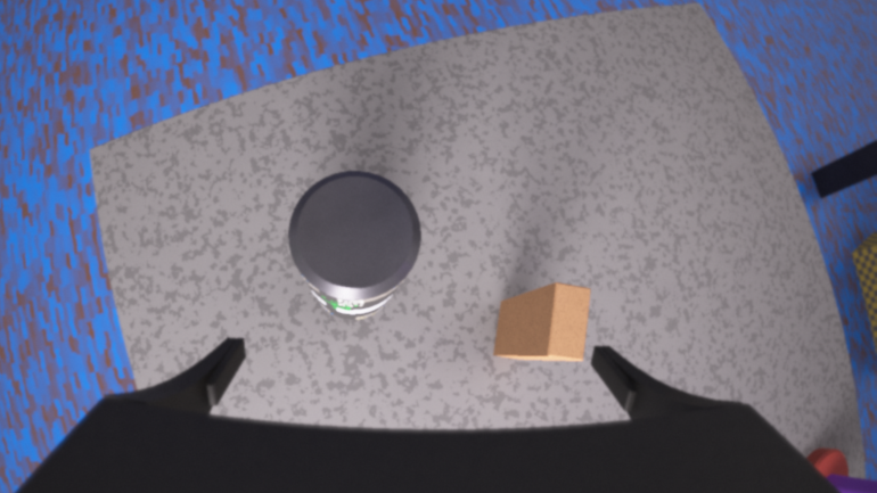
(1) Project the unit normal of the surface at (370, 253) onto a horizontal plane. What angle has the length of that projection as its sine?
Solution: Around 0°.
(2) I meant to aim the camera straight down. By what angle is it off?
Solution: Around 16°.
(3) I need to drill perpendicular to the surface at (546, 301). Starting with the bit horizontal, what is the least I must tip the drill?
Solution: Around 0°.
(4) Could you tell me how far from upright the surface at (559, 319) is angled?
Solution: Around 89°.
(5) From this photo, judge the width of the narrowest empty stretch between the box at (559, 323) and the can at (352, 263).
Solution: Around 7.4 centimeters.
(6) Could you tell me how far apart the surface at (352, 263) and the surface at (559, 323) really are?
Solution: Around 11.1 centimeters.
